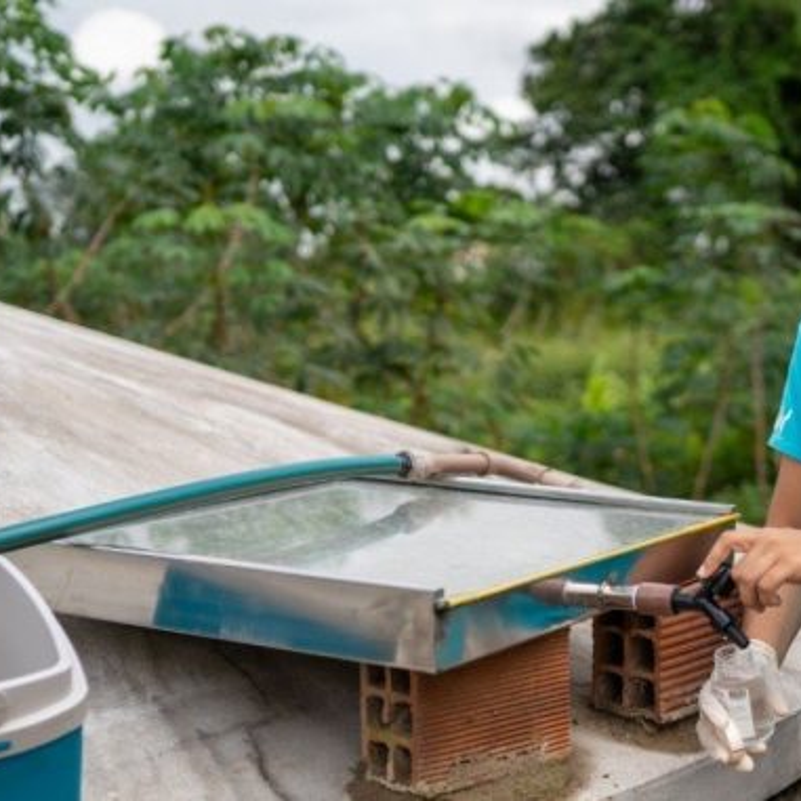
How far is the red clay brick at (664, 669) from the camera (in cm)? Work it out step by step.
Edges: (591, 642), (724, 642)
Real size: about 16.3 cm
Size in pixels = 724 - 591 = 133 px
Focal length: about 1630 px
Depth = focal length * real size / size in pixels = 1630 * 16.3 / 133 = 199.8 cm
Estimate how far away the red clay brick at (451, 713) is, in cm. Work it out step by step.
Edges: (359, 740), (572, 702)
Real size: about 23.6 cm
Size in pixels = sqrt((572 - 359)^2 + (740 - 702)^2) = 216 px
Depth = focal length * real size / size in pixels = 1630 * 23.6 / 216 = 178.1 cm
